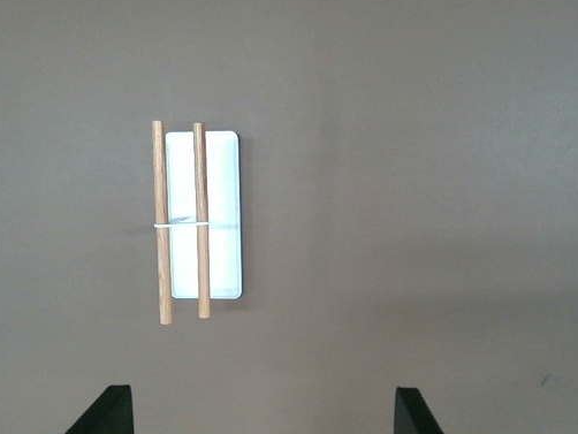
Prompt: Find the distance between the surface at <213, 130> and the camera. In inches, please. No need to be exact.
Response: From the viewpoint of this photo, the surface at <213, 130> is 25 in away.

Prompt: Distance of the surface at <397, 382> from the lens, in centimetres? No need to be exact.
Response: Seen from the camera, the surface at <397, 382> lies at a depth of 65 cm.

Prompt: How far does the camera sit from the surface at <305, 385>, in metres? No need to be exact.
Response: The surface at <305, 385> is at a depth of 0.65 m.

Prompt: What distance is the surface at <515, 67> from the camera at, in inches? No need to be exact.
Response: From the lens, the surface at <515, 67> is about 24 in away.

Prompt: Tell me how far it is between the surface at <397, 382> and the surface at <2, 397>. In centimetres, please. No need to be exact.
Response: The surface at <2, 397> lies at a distance from the surface at <397, 382> of about 62 cm.

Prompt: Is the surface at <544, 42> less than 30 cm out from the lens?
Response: No.

